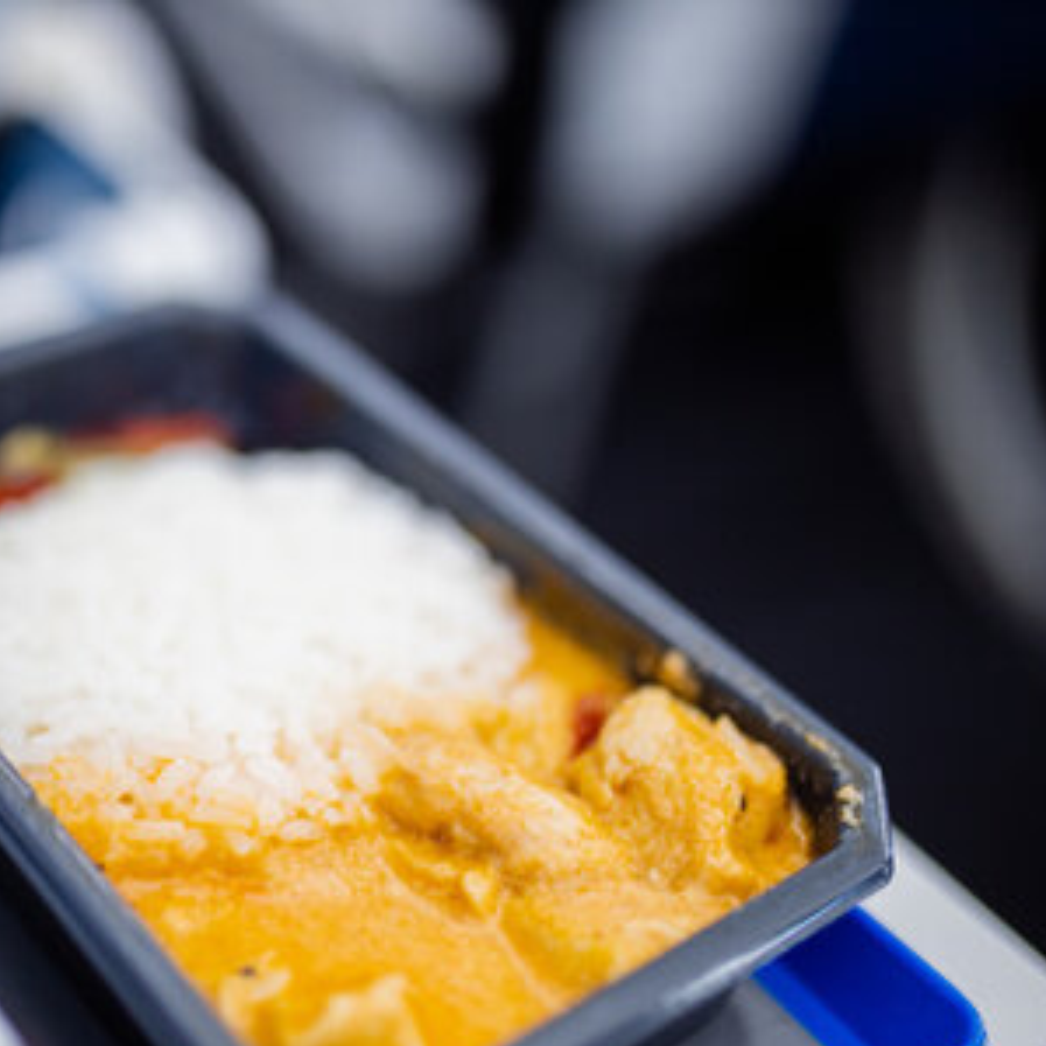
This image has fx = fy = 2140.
Q1. How much distance lies between the chicken piece @ (495, 809) and the yellow curry dish @ (323, 743), point to point?
A: 3 centimeters
B: 9 centimeters
C: 16 centimeters
D: 5 centimeters
A1. A

Q2. Give me the direct distance from the spot at pixel (474, 823) to the spot at pixel (141, 201).
A: 19 centimeters
B: 29 centimeters
C: 12 centimeters
A2. A

Q3. How far is the chicken piece @ (495, 809) from where the picture was taken?
A: 16 centimeters
B: 47 centimeters
C: 79 centimeters
D: 28 centimeters
A3. D

Q4. What's the distance to the yellow curry dish @ (323, 743) from the camera position?
A: 12 centimeters
B: 30 centimeters
C: 7 centimeters
D: 19 centimeters
A4. B

Q5. The spot at pixel (495, 1012) and the spot at pixel (232, 390): distance?
A: 8 centimeters
B: 3 centimeters
C: 15 centimeters
D: 5 centimeters
A5. C

